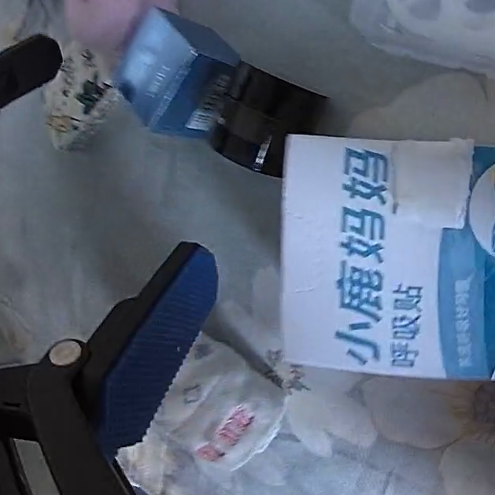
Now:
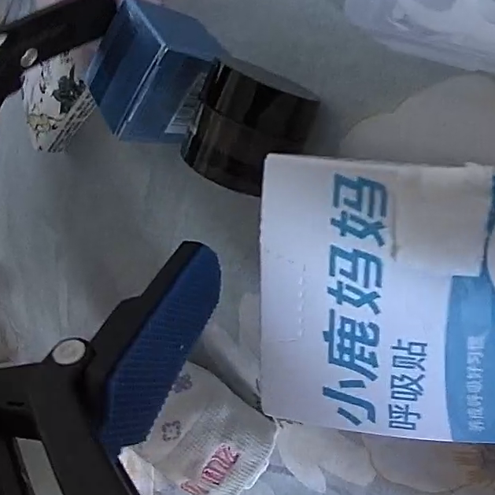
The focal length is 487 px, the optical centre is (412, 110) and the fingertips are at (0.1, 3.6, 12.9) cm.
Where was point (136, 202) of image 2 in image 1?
[155, 194]
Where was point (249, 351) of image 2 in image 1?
[262, 320]
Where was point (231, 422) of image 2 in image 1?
[248, 385]
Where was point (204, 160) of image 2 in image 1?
[231, 147]
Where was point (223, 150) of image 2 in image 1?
[246, 137]
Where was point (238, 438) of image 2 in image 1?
[254, 400]
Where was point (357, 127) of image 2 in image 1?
[360, 117]
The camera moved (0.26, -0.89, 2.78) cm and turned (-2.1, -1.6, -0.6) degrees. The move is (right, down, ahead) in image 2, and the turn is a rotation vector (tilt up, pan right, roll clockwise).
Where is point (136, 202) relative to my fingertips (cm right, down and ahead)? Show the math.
In image 1: (155, 194)
Lens distortion: too large to triangulate
Estimated depth ~ 18.6 cm
Right of the camera ~ -12.1 cm
Down from the camera ~ 4.0 cm
From the fingertips = (right, down, depth) - fingertips = (-12.1, 4.0, 18.6) - (0.1, 3.6, 12.9) = (-12.2, 0.4, 5.7) cm
Between the fingers? no
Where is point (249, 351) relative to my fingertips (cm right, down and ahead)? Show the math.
In image 1: (262, 320)
Lens distortion: too large to triangulate
Estimated depth ~ 15.8 cm
Right of the camera ~ -6.0 cm
Down from the camera ~ 9.0 cm
From the fingertips = (right, down, depth) - fingertips = (-6.0, 9.0, 15.8) - (0.1, 3.6, 12.9) = (-6.1, 5.4, 2.9) cm
Between the fingers? no
